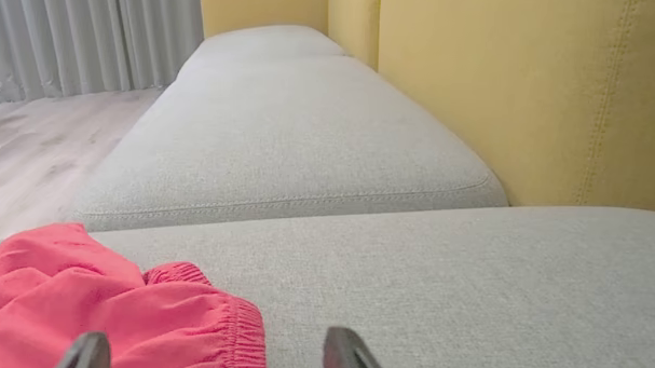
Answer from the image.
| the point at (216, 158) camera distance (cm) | 70.3 |
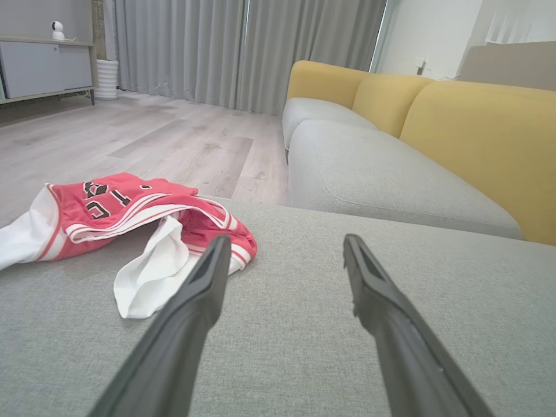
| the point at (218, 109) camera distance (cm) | 343.5 |
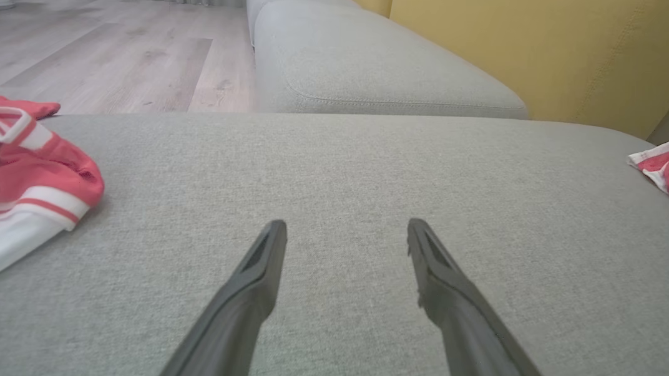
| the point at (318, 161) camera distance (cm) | 26.3 |
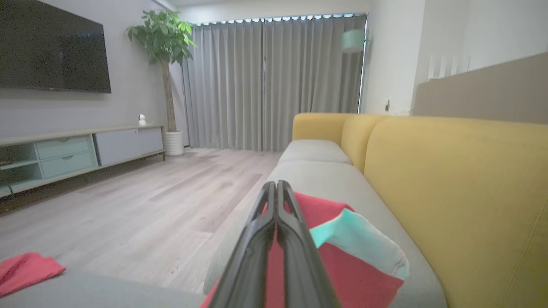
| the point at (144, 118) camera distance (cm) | 267.5 |
